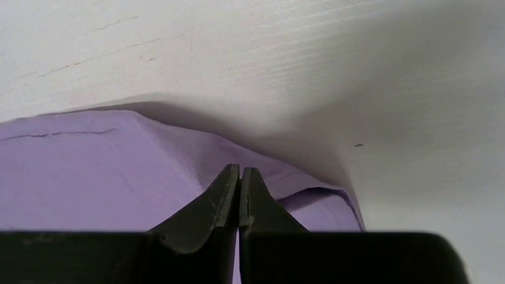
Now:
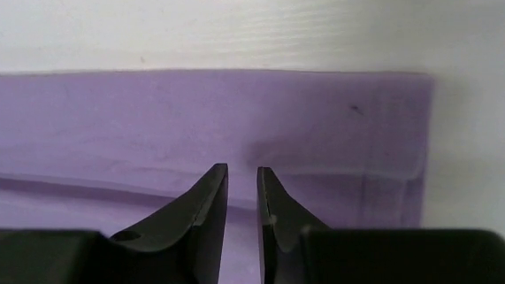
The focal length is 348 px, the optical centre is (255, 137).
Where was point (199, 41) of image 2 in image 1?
hidden
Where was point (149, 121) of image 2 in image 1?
hidden
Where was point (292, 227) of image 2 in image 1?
on the gripper
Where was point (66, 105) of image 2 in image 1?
hidden
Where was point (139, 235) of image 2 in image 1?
on the gripper
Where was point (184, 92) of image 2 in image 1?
hidden
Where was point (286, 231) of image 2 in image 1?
on the gripper
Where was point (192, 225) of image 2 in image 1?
on the gripper
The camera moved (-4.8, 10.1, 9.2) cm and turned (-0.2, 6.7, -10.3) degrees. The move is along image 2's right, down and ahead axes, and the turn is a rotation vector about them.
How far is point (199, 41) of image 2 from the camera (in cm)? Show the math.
Match in image 1: hidden, so can't triangulate
Depth ≈ 16.4 cm
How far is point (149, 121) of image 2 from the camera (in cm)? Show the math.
Match in image 1: hidden, so can't triangulate
Depth ≈ 20.0 cm
